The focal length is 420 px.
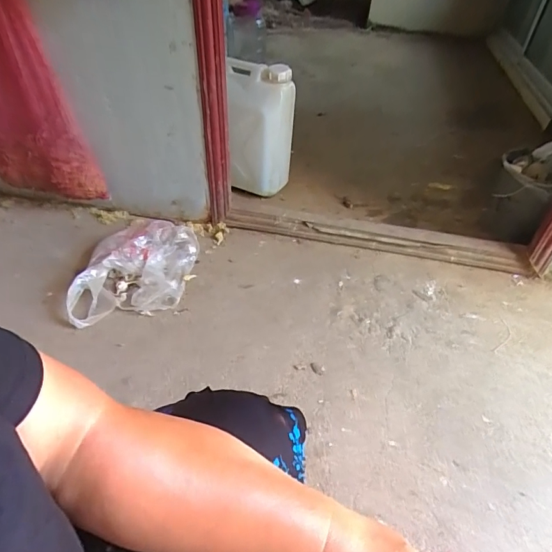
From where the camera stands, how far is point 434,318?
1085 millimetres

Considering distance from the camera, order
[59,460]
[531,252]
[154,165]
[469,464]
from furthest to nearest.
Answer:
1. [154,165]
2. [531,252]
3. [469,464]
4. [59,460]

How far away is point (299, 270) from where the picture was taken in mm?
1179

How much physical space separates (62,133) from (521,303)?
1314 mm

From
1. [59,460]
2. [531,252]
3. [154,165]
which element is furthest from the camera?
[154,165]

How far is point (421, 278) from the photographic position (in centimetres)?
119.3

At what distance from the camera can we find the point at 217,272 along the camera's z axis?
3.881ft

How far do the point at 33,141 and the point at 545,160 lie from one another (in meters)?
1.468

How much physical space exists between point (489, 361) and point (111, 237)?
102.1cm

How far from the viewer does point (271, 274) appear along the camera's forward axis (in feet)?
3.850

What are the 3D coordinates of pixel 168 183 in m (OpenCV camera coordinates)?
(-0.344, -0.297, 1.328)

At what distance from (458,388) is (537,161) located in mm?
775

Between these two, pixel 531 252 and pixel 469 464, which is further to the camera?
pixel 531 252

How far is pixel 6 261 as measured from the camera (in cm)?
120.4

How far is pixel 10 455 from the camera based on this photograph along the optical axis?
19.9cm

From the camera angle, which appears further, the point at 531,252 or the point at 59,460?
the point at 531,252

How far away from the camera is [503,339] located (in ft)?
3.441

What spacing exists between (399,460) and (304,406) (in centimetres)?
21.4

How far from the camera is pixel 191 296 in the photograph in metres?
1.121

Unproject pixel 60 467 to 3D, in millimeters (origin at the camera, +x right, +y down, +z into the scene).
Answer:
(-134, 119, 258)

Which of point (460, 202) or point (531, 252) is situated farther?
point (460, 202)

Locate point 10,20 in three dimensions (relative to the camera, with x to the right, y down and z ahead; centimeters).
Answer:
(-61.9, -59.6, 96.9)

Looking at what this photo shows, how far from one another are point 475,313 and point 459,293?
0.242ft
